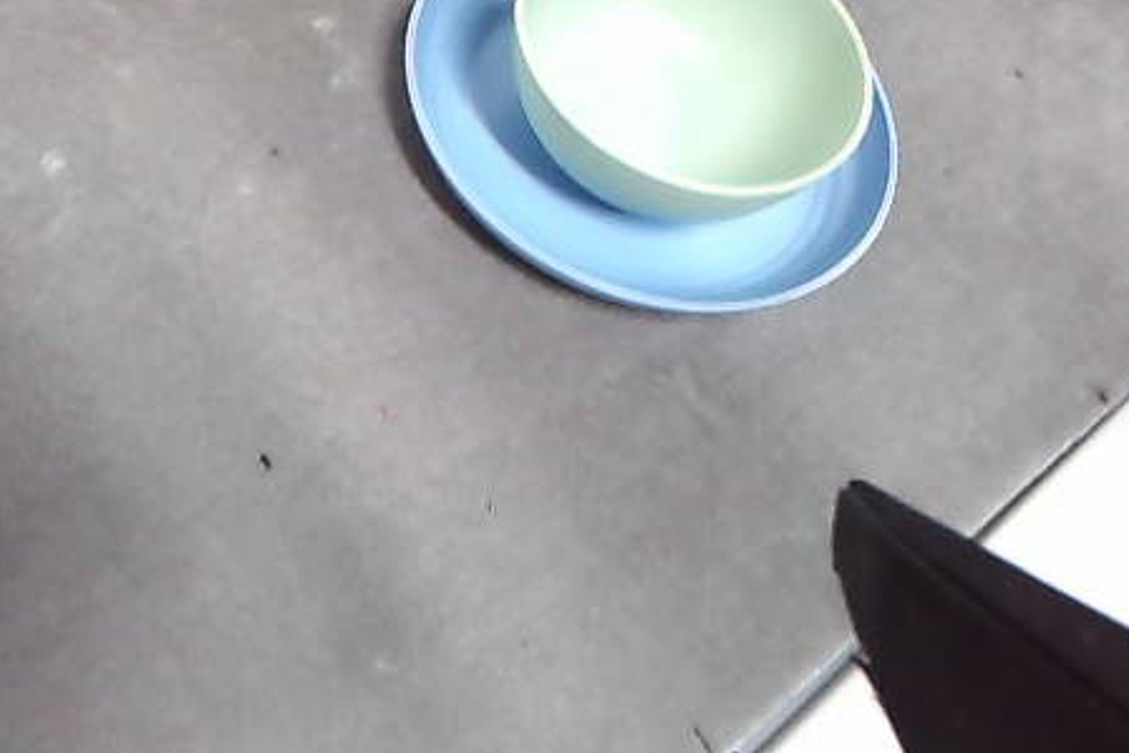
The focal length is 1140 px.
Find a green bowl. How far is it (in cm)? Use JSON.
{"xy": [691, 69], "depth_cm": 48.5}
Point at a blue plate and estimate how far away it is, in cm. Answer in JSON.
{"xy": [764, 258], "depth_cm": 43.8}
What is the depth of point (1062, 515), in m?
0.41
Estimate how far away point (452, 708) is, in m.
0.34
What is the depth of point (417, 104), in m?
0.42
